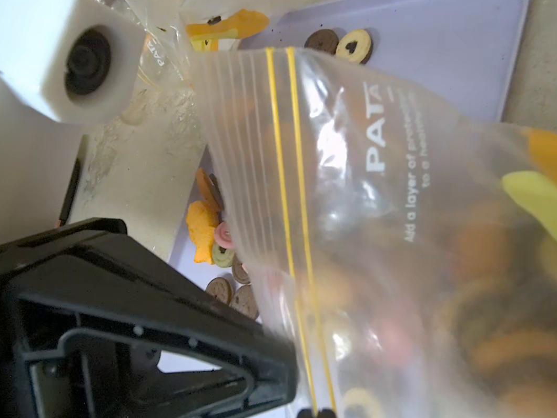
Can you tell how far the spot at (x=321, y=26) is from the camera? Reply in plain English.
=> The estimated depth of the spot at (x=321, y=26) from the camera is 12.9 in.
between the spot at (x=489, y=103) and the spot at (x=355, y=30) which is further from camera
Reply in plain English.
=> Depth comparison of the spot at (x=489, y=103) and the spot at (x=355, y=30): the farther is the spot at (x=355, y=30).
By how much does the camera's distance to the spot at (x=319, y=38) exceed its distance to the spot at (x=97, y=338)? Reply in plain English.
=> Relative to the spot at (x=97, y=338), the spot at (x=319, y=38) is further back by 7.9 in.
Give me the range from the camera to the spot at (x=366, y=22). Reply in plain English.
=> From the viewpoint of this photo, the spot at (x=366, y=22) is 11.6 in away.
How far is the spot at (x=127, y=273) from me, looking through this camera? Reply in plain English.
=> The camera depth at the spot at (x=127, y=273) is 4.7 in.
